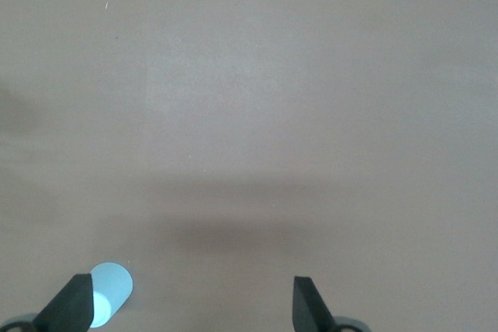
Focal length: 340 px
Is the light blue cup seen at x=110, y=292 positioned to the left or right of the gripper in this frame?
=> left
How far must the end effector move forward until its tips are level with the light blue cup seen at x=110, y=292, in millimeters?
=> 323
